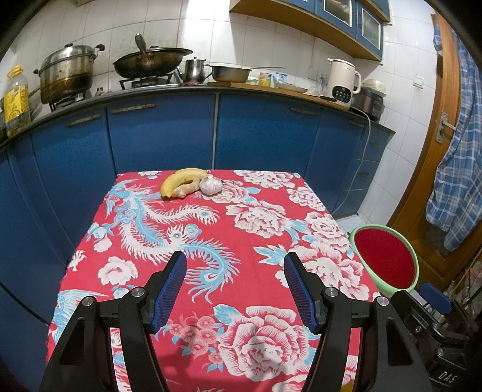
the garlic bulb seen at (210, 185) grasp width (inches) ... 2.1
the banana seen at (183, 176) distance from lens (inches) ... 17.8
farther object (the garlic bulb seen at (210, 185) | the wok seen at (153, 61)) ... wok
the white kettle seen at (340, 85) distance to camera (inches) ... 29.2
